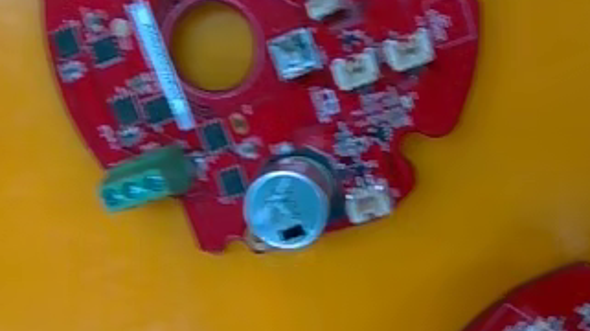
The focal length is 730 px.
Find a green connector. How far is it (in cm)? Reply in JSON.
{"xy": [160, 173], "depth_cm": 14.7}
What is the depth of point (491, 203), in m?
0.162
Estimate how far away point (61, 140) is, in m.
0.165
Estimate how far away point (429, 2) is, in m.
0.139
